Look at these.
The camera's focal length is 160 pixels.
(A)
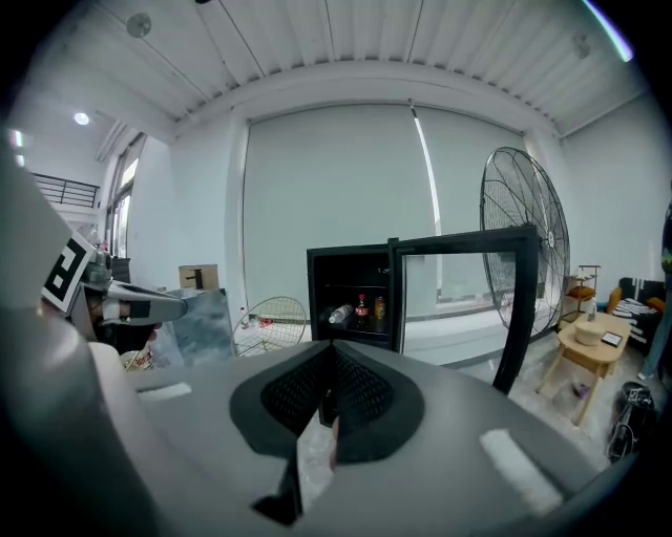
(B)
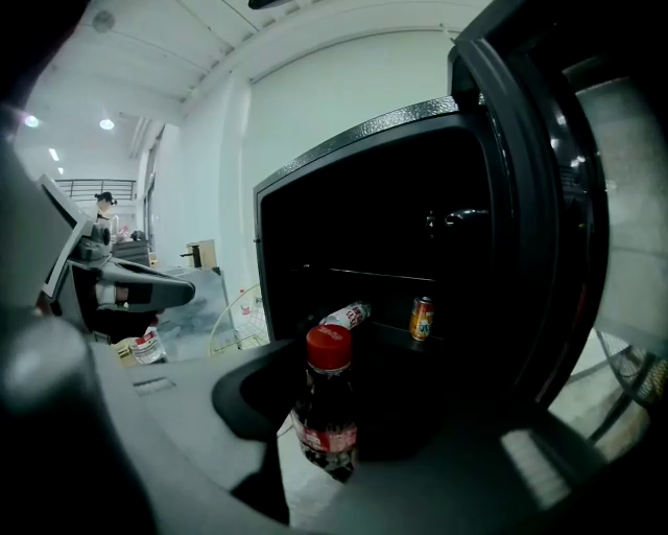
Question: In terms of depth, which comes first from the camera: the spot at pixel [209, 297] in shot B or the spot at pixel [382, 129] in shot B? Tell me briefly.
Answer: The spot at pixel [382, 129] in shot B, it seems.

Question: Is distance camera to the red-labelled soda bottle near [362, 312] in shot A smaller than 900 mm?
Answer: yes

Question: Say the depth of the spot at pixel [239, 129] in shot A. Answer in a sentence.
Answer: That's 1206 mm.

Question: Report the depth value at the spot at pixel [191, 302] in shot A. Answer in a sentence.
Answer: It's 807 mm away.

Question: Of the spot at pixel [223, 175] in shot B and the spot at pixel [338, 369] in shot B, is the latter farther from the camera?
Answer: no

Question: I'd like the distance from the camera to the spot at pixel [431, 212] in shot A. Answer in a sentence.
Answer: The depth is 1171 mm.

